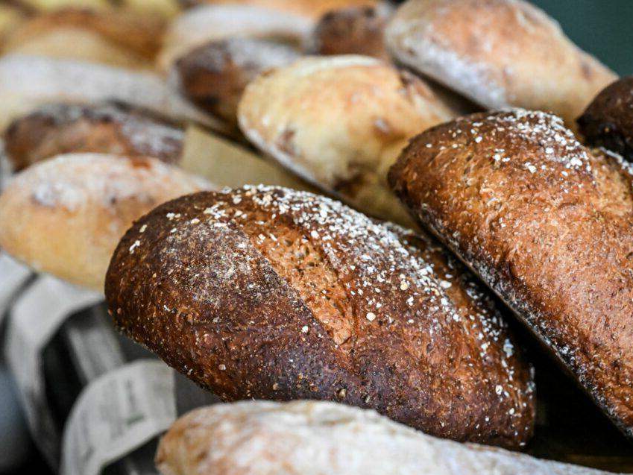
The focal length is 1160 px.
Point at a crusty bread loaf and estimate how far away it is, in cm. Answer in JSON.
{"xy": [320, 312], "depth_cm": 57.3}
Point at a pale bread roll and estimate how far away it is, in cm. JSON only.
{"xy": [63, 85], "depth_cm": 101.2}
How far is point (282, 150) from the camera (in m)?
0.707
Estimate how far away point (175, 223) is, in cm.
59.3
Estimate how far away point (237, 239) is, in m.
0.582
